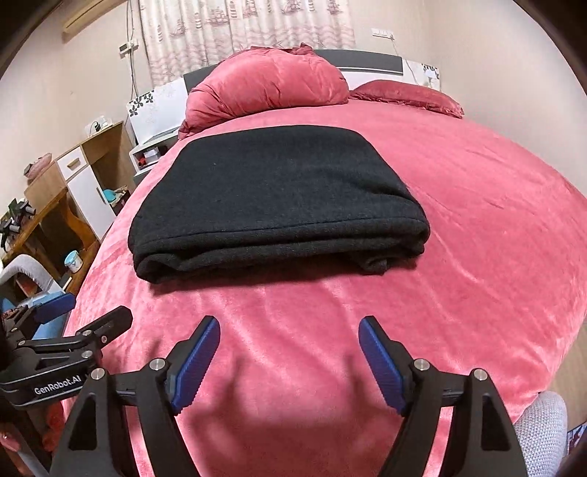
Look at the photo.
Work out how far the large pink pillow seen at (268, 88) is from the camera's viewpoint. 31.6 in
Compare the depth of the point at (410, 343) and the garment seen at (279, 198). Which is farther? the garment seen at (279, 198)
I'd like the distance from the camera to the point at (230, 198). 7.6 in
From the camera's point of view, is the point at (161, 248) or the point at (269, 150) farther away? the point at (269, 150)
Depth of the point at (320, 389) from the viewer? 4.8 in
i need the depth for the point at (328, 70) 31.8 in
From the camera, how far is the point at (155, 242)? 6.3 in
